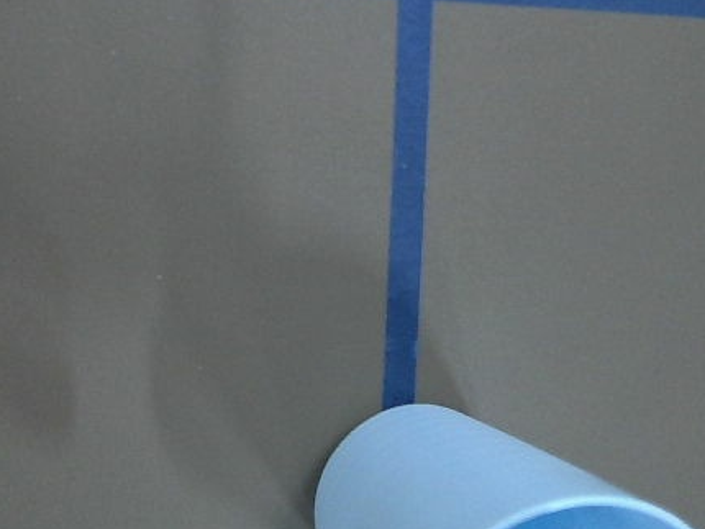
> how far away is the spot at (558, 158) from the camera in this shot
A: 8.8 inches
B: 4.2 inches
A: 8.8 inches
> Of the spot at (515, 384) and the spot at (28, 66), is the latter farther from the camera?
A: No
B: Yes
A: No
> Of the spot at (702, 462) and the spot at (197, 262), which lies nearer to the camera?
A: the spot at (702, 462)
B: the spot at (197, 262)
B: the spot at (197, 262)
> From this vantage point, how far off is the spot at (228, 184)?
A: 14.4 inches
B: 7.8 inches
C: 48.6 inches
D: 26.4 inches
B: 7.8 inches
